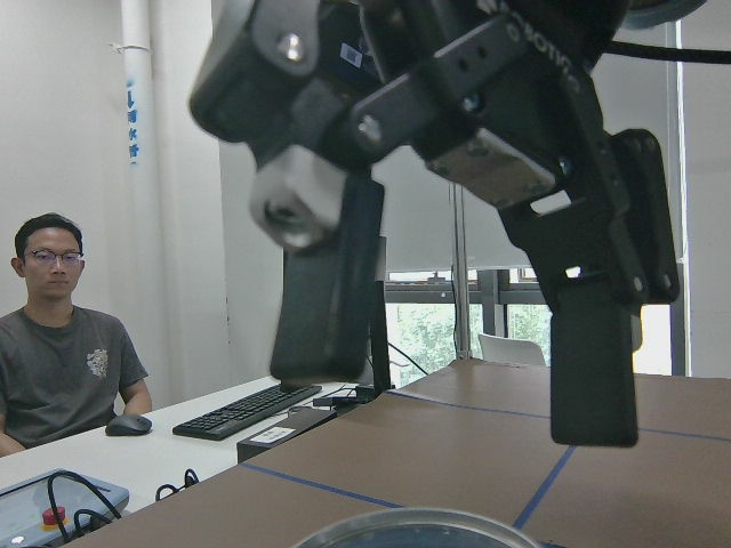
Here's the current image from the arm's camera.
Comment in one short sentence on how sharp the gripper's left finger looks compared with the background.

The left finger looks blurry, while the background is sharper.

Estimate the camera's range to pixel 30,89. I need it in centimetres.

About 232 cm

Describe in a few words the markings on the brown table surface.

Straight blue lines

How far is the keyboard at 246,412 from where the picture was taken, in centimetres?

About 131 cm

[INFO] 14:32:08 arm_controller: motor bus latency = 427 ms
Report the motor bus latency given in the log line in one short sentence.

The motor bus latency is 427 ms.

Compute the depth of the operator at 63,344 in camera coordinates. I need it in centimetres.

About 162 cm

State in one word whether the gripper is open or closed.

Open

